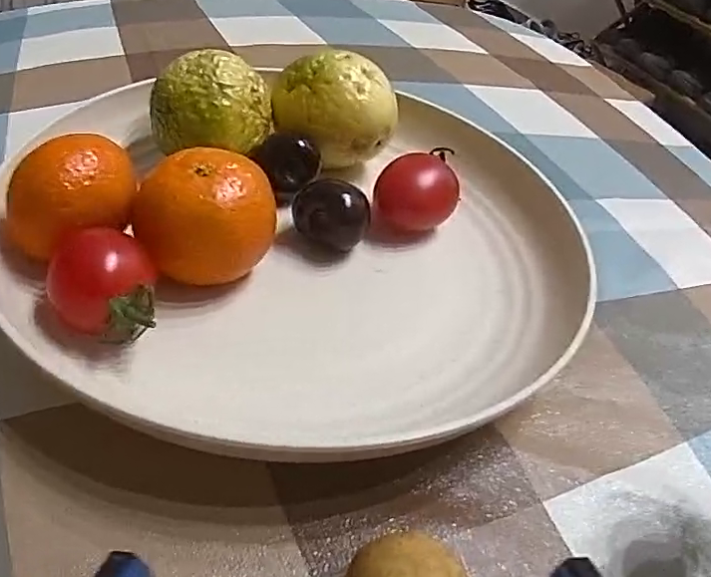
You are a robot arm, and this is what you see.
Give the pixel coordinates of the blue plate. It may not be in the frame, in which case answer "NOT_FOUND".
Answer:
NOT_FOUND
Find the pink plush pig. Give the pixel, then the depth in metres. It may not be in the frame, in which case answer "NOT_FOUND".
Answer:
NOT_FOUND
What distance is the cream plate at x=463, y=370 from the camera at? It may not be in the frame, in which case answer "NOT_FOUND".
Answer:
Around 0.172 m.
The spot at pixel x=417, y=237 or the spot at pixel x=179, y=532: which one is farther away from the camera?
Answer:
The spot at pixel x=417, y=237.
